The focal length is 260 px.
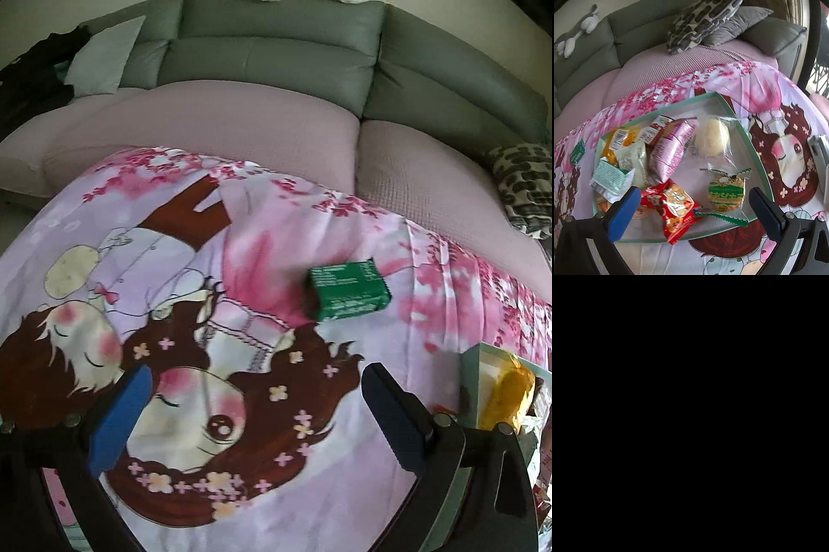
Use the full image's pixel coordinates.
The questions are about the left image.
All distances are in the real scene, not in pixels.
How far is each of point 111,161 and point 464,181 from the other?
0.707 m

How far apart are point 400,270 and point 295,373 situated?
6.49 inches

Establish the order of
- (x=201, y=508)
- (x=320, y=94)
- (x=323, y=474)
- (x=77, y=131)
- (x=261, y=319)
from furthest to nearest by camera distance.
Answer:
(x=320, y=94)
(x=77, y=131)
(x=261, y=319)
(x=323, y=474)
(x=201, y=508)

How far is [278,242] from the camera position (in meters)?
0.254

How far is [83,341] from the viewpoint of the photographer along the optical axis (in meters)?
0.166

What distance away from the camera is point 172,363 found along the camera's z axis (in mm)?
176

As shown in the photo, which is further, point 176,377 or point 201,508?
point 176,377

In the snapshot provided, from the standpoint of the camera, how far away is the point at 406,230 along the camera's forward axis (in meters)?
0.311

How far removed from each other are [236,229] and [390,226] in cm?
19.6

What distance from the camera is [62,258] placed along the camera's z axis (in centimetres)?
20.3

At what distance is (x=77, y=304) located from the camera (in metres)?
0.181

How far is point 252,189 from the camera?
0.989 ft

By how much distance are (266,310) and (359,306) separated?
0.260ft

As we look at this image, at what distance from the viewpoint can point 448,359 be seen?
208mm

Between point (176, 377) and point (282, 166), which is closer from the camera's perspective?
point (176, 377)

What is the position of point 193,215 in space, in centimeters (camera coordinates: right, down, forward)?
(-8.5, -6.4, 25.9)

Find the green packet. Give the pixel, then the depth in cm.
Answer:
(347,295), 21.0 cm

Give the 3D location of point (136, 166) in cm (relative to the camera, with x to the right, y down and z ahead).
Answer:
(-19.4, -16.0, 31.1)
